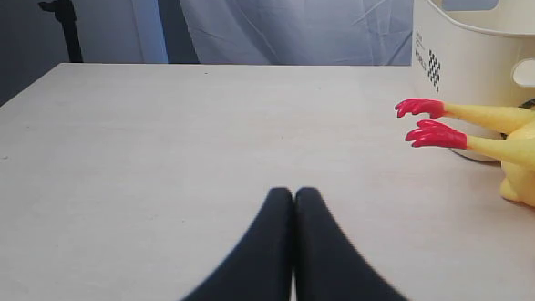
<question>From the camera's view, if a tape measure were pulled out from the red feet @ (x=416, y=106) to reach the gripper, which way would it extend, left or right?</question>
<answer>left</answer>
<question>If a right-to-left scan line sweeps across the photo, does it pass the gripper before or after the red feet?</question>
<answer>after</answer>
